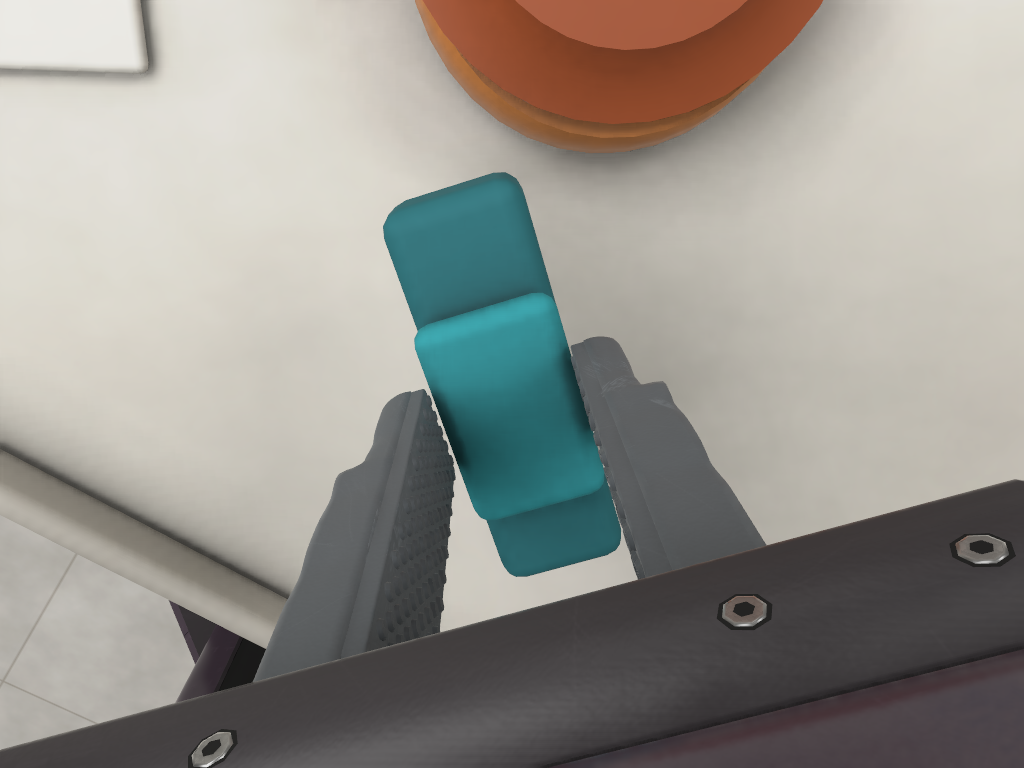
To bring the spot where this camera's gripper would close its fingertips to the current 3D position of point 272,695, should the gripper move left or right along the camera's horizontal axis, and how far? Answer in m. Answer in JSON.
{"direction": "left", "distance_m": 0.024}

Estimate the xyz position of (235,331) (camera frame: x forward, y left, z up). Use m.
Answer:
(0.276, 0.102, 0.019)

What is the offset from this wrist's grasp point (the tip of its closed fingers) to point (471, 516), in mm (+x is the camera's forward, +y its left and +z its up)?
(120, 16, -48)

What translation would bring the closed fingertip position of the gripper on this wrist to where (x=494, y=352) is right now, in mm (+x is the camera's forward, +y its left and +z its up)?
(-7, 4, 14)

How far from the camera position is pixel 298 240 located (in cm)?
26.4

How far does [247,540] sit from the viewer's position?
0.31 metres

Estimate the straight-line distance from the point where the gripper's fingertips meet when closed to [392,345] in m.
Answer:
0.10

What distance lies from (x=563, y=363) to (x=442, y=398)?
31 millimetres

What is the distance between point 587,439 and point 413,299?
0.06 meters

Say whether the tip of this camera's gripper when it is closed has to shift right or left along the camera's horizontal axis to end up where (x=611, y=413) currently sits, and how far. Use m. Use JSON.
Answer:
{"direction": "right", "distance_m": 0.019}

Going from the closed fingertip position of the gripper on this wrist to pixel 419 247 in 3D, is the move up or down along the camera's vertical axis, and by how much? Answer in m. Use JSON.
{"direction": "up", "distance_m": 0.039}

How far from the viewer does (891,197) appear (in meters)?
0.26

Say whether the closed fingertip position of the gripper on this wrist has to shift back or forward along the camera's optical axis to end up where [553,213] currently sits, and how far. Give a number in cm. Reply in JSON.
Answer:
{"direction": "forward", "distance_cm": 7.8}

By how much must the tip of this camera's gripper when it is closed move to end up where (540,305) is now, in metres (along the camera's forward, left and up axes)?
(-0.010, -0.007, 0.025)

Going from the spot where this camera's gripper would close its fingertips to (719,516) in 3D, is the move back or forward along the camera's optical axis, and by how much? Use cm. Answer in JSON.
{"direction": "back", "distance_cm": 8.8}

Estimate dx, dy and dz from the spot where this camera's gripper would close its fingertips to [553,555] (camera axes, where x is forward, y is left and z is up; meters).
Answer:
(0.025, -0.012, -0.042)

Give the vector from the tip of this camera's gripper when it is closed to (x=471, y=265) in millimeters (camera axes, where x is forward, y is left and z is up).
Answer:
(-5, 9, 35)

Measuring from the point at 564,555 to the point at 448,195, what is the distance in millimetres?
103

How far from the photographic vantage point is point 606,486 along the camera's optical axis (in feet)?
0.68

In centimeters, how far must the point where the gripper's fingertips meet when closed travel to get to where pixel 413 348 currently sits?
10.3
